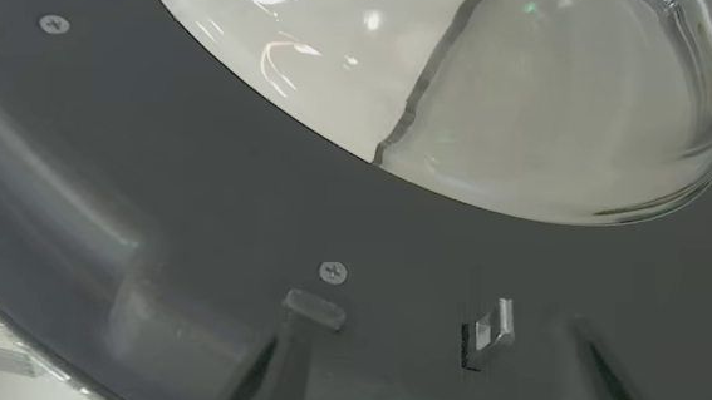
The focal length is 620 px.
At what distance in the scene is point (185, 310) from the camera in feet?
0.391

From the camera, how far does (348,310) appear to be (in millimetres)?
121

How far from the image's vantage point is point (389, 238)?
135 mm

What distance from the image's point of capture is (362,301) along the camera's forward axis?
0.124 metres

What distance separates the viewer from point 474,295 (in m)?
0.134

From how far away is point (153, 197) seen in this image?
0.129 meters

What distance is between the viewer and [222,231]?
0.127m

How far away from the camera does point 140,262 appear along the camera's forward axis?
124 mm

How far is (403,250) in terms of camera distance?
134 millimetres
